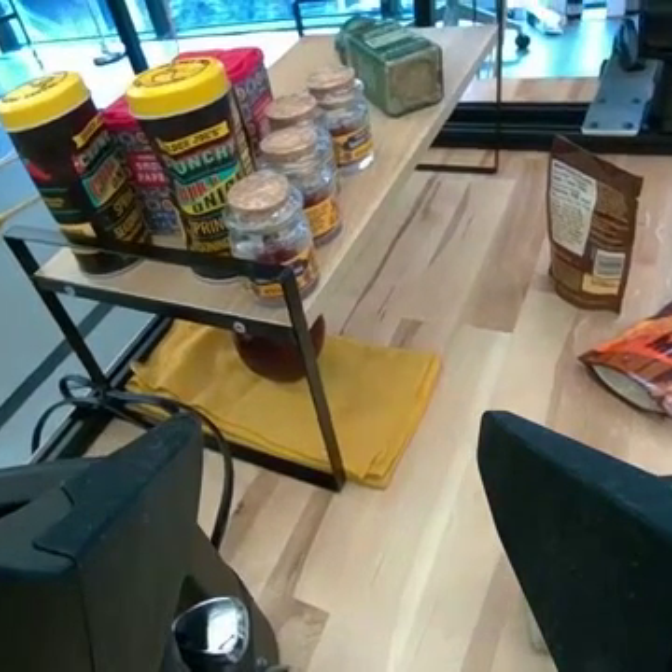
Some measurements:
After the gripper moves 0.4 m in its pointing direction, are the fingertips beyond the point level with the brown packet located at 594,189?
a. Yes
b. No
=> a
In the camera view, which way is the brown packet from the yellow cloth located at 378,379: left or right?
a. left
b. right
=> b
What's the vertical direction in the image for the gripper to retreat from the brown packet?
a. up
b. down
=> b
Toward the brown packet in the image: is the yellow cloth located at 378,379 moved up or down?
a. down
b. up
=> b
